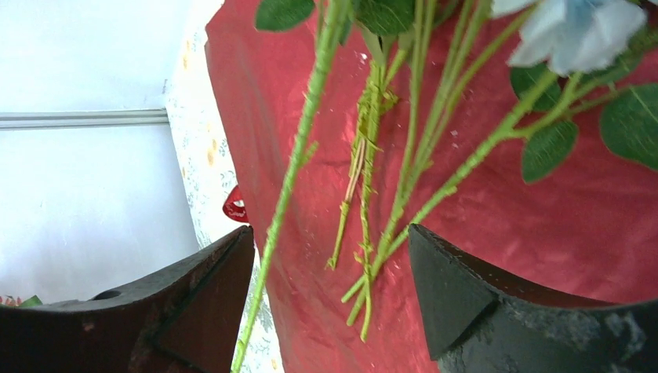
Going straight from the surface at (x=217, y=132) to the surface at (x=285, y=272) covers 27.5 cm.
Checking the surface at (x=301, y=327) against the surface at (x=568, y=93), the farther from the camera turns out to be the surface at (x=301, y=327).
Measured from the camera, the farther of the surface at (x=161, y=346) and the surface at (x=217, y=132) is the surface at (x=217, y=132).
